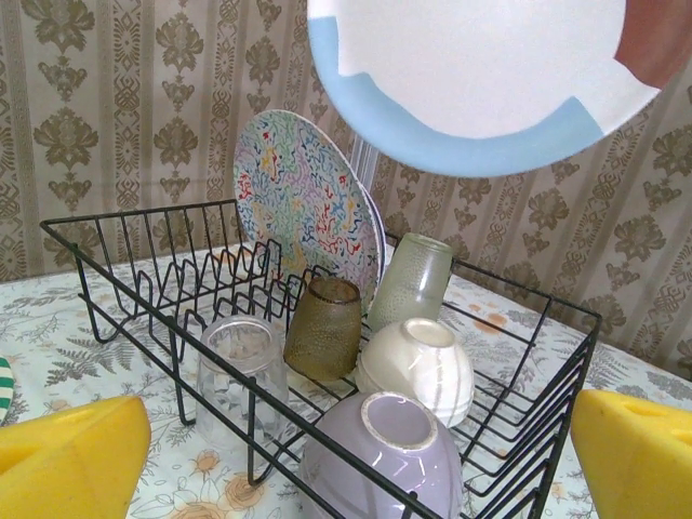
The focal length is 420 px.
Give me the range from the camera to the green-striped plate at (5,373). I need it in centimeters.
34.7 centimeters.
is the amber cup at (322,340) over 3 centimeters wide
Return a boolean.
true
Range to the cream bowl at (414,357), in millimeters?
Roughly 360 millimeters.
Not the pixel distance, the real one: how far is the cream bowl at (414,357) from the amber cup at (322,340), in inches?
Close to 3.3 inches.
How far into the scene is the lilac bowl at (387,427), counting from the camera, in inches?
Maybe 10.5 inches.
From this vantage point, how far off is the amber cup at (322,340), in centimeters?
Roughly 37.9 centimeters from the viewpoint.
